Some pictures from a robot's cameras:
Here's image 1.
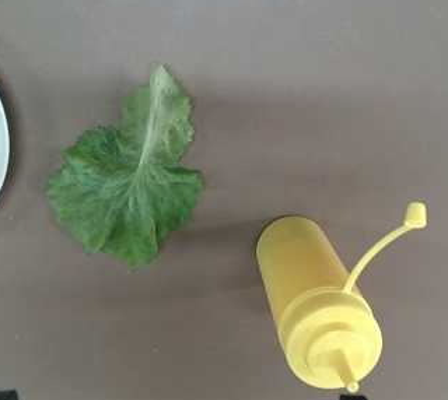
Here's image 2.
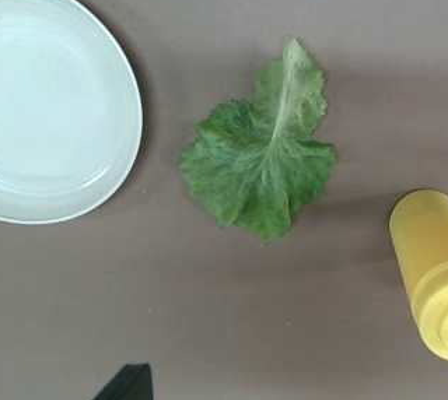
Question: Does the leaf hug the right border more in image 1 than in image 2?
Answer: No.

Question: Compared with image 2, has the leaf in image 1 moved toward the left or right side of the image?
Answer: Left.

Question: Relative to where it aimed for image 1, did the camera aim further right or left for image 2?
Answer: Left.

